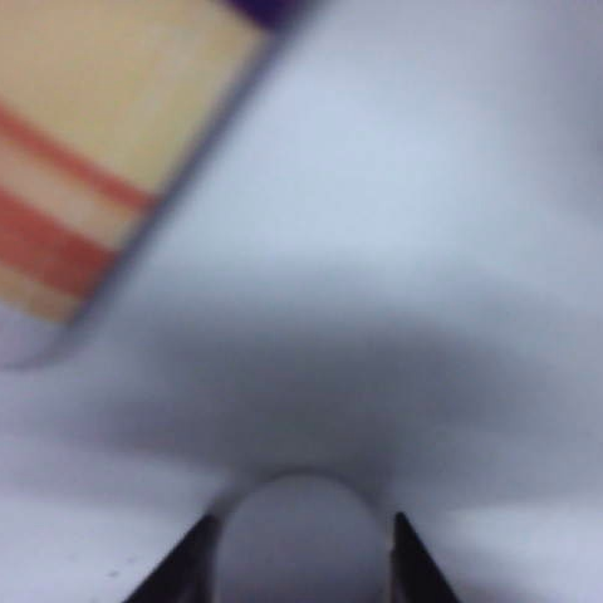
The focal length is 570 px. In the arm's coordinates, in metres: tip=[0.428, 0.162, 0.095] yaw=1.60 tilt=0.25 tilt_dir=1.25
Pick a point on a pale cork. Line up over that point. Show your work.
Pale cork: at (300, 533)
Going straight down, the gripper lands at: (309, 522)
Gap right in the image ≈ -0.002 m
Gap up in the image ≈ 0.005 m
Image right, in the arm's axes = (cos(yaw), sin(yaw)) = (cos(1.60), sin(1.60)) = (-0.029, 1.000)
Image up, in the arm's axes = (-sin(yaw), cos(yaw)) = (-1.000, -0.029)
Move = gap right × image right + gap up × image up = -0.002 × (-0.029, 1.000) + 0.005 × (-1.000, -0.029) = (-0.005, -0.002) m
Target = tip + move = (0.428, 0.162) + (-0.005, -0.002) = (0.423, 0.160) m
Distance to move = √((-0.005)² + (-0.002)²) = 0.005 m
Already lined up (within 0.02 m)? 0.005 < 0.02, so yes
